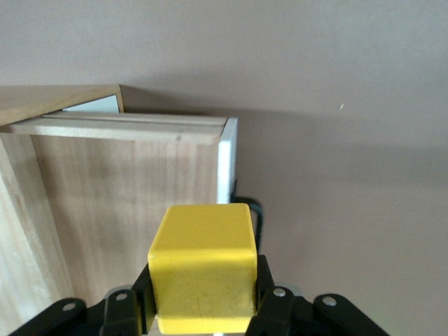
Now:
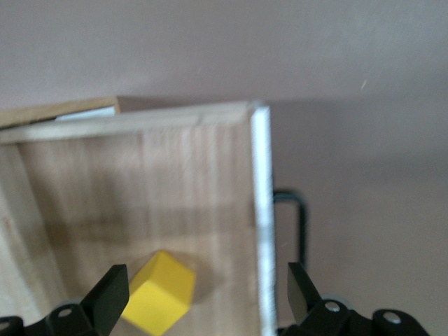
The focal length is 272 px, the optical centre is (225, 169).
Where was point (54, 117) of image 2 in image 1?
[61, 109]
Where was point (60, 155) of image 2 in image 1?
[64, 142]
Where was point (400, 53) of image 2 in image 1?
[379, 82]
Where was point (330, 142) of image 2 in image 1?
[305, 152]
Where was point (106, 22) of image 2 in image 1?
[114, 15]
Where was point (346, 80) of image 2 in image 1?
[328, 99]
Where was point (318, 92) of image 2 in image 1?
[301, 106]
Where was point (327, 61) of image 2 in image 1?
[312, 80]
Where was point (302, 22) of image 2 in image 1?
[294, 41]
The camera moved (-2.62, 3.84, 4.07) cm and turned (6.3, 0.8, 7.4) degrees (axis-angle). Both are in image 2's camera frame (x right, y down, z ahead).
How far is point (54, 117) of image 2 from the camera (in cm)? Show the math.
Match in image 1: (61, 109)
Lens distortion: small
Corrected for the turn = (61, 109) rotated by (-6.3, -0.8, -7.4) degrees = (54, 161)
Parallax in y = 161 − 117 = 44 px
Pixels from centre = 161 − 169 = -8 px
Depth = (focal length × move down − pixels from centre × move ahead) / parallax = (272 × 3.84 − (-8) × 4.07) / 44 = (1044.48 − (-32.56)) / 44 = 1077.04 / 44 = 24.5 cm
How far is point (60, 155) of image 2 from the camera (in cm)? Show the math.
Match in image 1: (64, 142)
Lens distortion: small
Corrected for the turn = (64, 142) rotated by (-6.3, -0.8, -7.4) degrees = (59, 193)
Parallax in y = 193 − 155 = 38 px
Pixels from centre = 193 − 169 = 24 px
Depth = (focal length × move down − pixels from centre × move ahead) / parallax = (272 × 3.84 − 24 × 4.07) / 38 = (1044.48 − 97.68) / 38 = 946.8 / 38 = 24.9 cm
